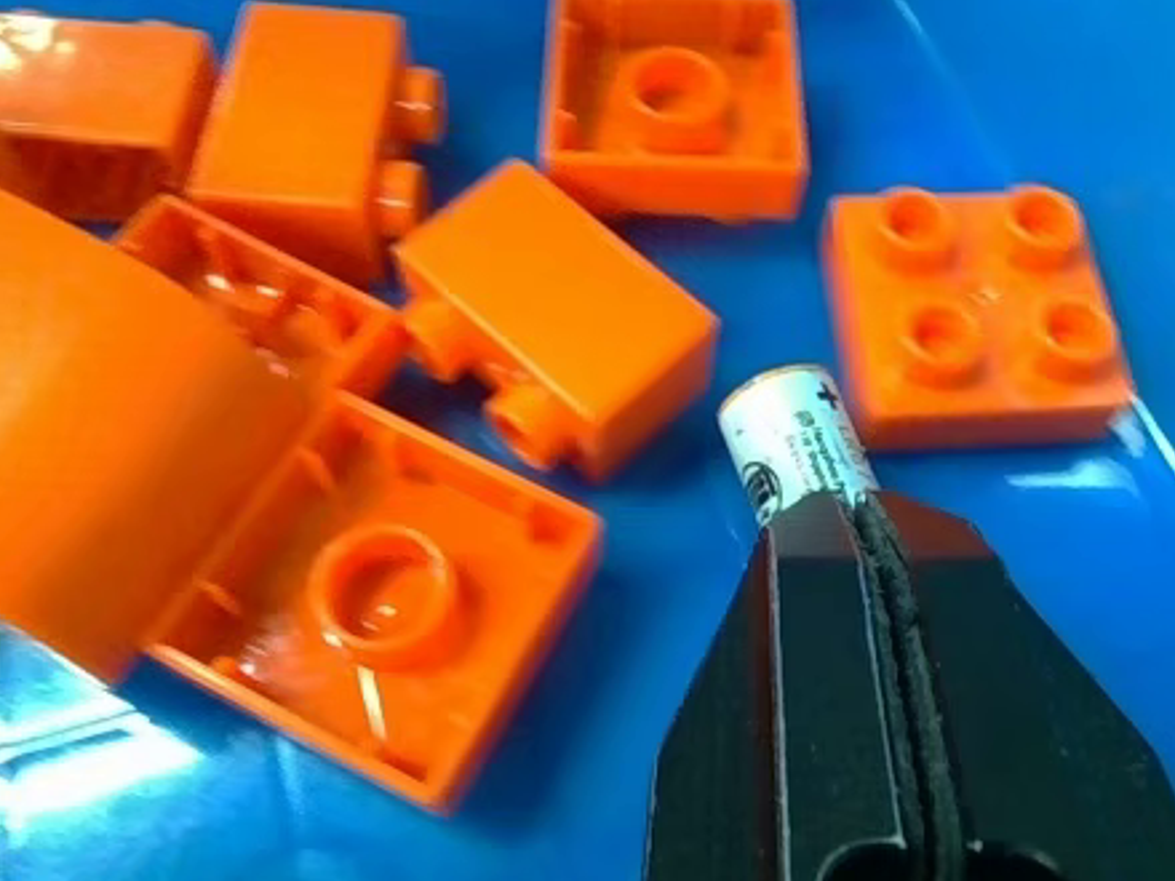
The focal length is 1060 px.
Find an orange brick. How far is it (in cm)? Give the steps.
Position in the image: (976, 324)
Opposite edges: (834, 322), (1109, 310)
Apparent size = √((1109 - 834)² + (322 - 310)²) = 275 px
Real size ≈ 3.3 cm
Distance from the camera = focal length · real size / apparent size = 1060 · 3.3 / 275 = 12.7 cm
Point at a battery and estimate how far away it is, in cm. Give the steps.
Position in the image: (786, 423)
Opposite edges: (735, 467), (851, 419)
Apparent size = √((851 - 735)² + (467 - 419)²) = 126 px
Real size ≈ 1.4 cm
Distance from the camera = focal length · real size / apparent size = 1060 · 1.4 / 126 = 11.8 cm
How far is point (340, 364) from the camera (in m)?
0.112
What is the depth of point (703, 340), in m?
0.118
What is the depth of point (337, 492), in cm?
10.9
